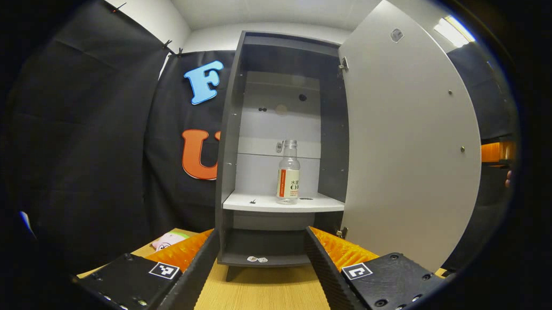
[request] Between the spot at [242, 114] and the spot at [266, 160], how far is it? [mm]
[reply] about 237 mm
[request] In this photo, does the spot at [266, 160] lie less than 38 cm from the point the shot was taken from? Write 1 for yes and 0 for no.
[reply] 0
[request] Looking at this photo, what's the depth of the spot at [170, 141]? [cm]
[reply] about 82.0 cm
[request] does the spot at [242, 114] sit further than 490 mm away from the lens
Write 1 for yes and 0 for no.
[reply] 1
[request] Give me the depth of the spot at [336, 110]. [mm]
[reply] about 549 mm
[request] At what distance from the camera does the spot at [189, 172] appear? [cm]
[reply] about 82.2 cm
